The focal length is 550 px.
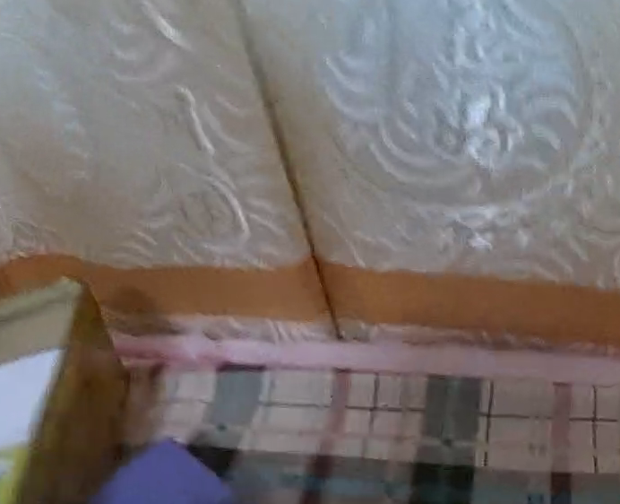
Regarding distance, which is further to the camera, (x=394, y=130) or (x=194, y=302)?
(x=194, y=302)

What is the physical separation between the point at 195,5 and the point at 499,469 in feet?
0.618

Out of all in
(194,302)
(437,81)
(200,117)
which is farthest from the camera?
(194,302)

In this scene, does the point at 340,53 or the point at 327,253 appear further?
the point at 327,253

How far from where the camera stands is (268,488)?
17.5 cm

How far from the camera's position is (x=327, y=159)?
0.208 metres

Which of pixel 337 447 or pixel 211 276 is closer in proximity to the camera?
pixel 337 447

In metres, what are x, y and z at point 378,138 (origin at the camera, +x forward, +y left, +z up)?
(0.195, -0.024, 0.042)

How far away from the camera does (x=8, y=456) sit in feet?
0.521

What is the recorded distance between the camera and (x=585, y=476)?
6.31 inches

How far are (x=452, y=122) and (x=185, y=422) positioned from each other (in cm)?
15.2

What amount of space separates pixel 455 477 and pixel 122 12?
0.198 m

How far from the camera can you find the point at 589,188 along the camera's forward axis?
180mm

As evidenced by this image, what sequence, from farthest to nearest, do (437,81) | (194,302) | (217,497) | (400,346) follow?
(194,302)
(400,346)
(437,81)
(217,497)

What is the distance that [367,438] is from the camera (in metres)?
0.188

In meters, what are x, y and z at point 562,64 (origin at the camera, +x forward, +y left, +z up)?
(0.157, -0.079, 0.065)

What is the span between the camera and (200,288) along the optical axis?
9.73 inches

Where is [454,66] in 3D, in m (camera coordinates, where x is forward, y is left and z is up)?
(0.169, -0.046, 0.063)

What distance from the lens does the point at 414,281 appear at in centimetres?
22.6

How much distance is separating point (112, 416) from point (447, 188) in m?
0.154

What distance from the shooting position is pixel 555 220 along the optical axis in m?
0.191
